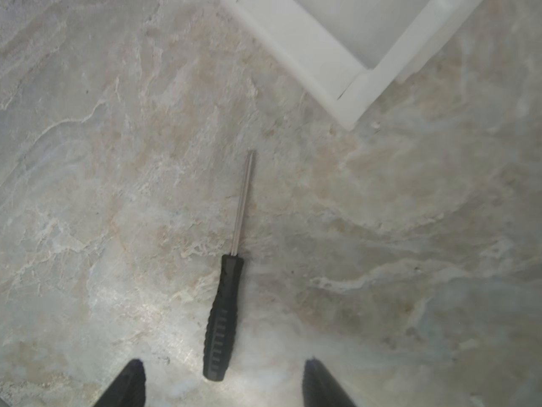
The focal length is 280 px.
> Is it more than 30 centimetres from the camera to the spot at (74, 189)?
no
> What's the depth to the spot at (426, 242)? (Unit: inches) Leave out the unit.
7.6
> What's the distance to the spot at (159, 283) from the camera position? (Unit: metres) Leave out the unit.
0.196
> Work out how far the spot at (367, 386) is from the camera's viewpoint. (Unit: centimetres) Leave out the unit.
18.2
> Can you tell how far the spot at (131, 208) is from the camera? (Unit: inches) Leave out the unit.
8.1
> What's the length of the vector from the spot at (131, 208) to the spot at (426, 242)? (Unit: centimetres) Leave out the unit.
20.6
